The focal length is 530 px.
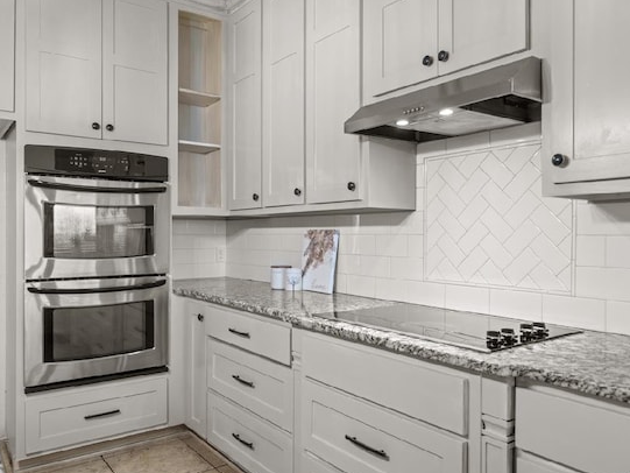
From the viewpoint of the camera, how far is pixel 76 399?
9.14 feet

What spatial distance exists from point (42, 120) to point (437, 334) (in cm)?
228

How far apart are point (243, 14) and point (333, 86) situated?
1.11 meters

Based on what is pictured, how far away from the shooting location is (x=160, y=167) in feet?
10.0

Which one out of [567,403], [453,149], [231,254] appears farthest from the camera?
[231,254]

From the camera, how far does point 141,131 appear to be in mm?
3038

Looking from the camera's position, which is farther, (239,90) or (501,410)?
(239,90)

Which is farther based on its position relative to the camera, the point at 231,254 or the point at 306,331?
the point at 231,254

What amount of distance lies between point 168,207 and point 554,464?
241cm

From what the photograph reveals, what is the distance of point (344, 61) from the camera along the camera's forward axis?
7.93 feet

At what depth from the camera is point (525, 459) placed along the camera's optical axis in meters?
1.39

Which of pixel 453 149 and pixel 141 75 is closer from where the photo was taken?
pixel 453 149

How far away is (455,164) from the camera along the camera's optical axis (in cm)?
232

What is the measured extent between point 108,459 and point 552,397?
243cm

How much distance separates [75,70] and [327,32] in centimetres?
140

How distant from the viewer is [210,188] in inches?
138

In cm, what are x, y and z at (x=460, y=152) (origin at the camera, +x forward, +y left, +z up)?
(231, -63, 37)

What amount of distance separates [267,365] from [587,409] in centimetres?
142

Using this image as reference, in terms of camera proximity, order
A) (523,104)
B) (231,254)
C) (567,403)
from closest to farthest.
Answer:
(567,403) → (523,104) → (231,254)

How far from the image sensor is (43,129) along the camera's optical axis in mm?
2720

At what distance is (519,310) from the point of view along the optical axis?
208 cm

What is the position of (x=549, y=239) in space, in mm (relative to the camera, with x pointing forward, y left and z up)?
(1982, -867, -11)

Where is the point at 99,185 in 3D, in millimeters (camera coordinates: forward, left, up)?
(2845, 1180, 278)
